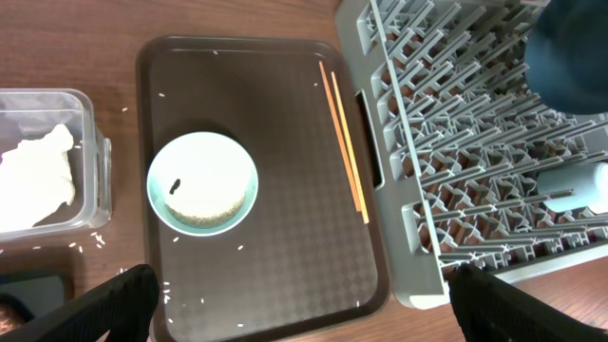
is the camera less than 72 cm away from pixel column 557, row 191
yes

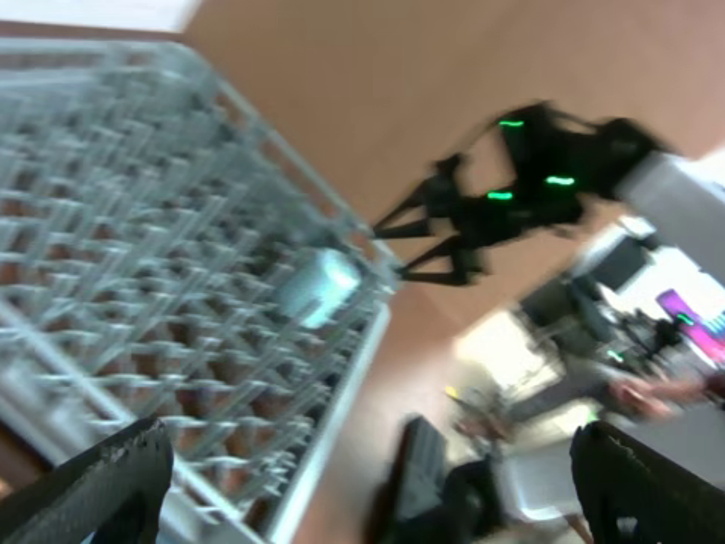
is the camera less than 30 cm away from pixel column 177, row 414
no

